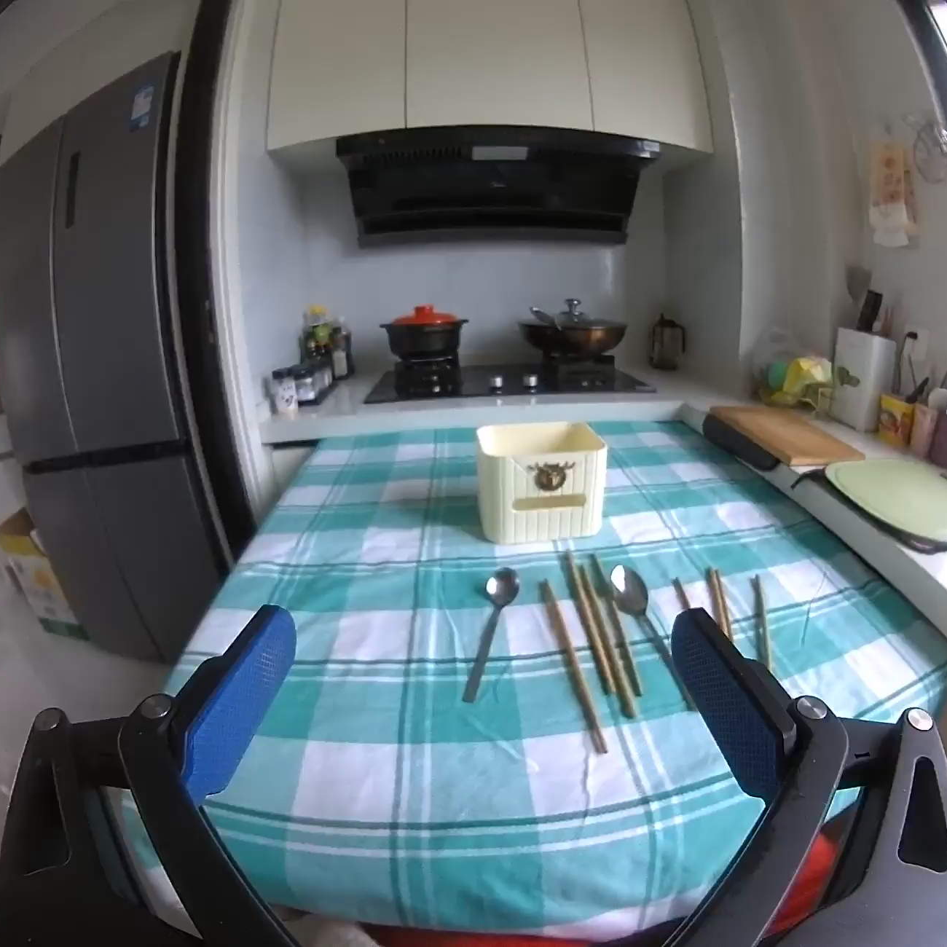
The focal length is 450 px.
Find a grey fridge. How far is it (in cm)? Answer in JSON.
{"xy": [158, 527], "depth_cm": 100.1}
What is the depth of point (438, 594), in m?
0.503
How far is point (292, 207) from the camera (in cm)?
113.0
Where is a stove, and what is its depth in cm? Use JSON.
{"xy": [438, 376], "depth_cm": 122.1}
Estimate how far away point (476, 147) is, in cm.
97.3
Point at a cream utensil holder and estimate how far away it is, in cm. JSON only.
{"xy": [539, 475], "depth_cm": 55.5}
